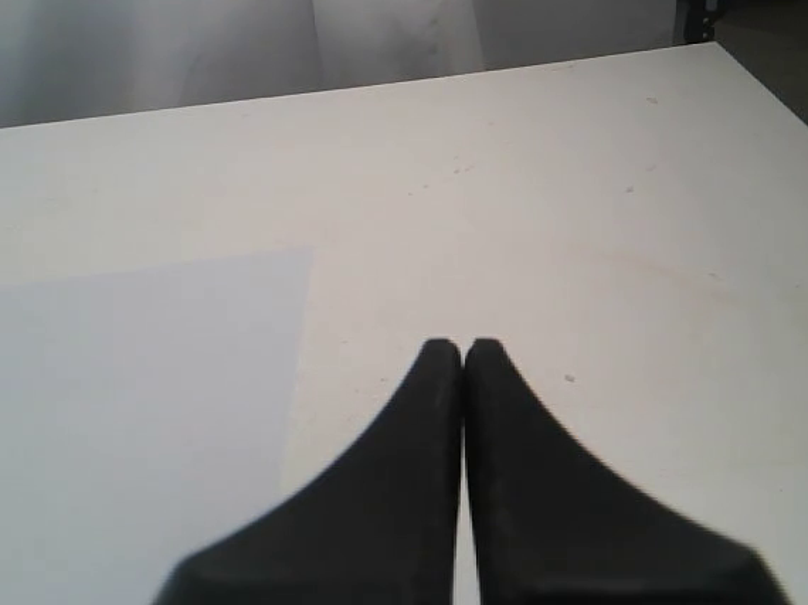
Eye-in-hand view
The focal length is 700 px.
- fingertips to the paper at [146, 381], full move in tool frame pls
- Left by 160 mm, down by 129 mm, forward by 222 mm.
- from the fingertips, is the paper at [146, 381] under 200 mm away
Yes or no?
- No.
